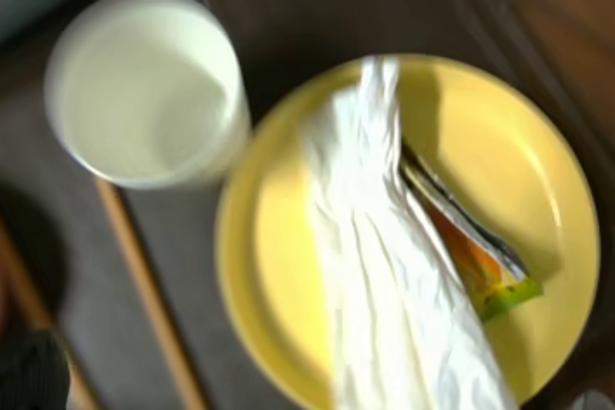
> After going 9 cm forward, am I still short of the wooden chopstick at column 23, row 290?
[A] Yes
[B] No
[A]
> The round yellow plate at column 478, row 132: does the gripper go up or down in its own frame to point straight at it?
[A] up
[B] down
[B]
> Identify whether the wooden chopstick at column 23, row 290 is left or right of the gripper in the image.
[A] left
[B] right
[A]
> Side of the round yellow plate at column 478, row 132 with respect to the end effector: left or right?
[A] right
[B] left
[A]
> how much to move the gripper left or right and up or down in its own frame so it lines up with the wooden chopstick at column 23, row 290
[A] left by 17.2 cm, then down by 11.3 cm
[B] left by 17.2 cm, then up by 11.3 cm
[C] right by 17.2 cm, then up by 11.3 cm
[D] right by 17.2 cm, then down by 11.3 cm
[A]
